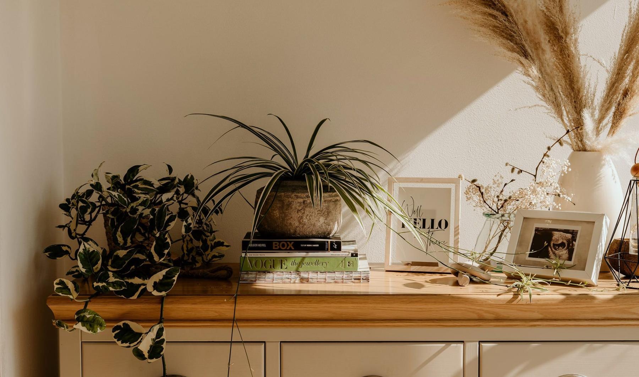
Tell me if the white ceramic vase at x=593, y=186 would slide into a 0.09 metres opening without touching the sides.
no
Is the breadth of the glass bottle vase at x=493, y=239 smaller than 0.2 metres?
yes
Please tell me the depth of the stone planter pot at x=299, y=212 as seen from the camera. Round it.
approximately 1.6 metres
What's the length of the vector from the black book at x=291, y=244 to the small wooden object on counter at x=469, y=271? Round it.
approximately 0.5 metres
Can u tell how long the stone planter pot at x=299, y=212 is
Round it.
approximately 0.2 metres
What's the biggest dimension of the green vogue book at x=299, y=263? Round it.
approximately 0.3 metres
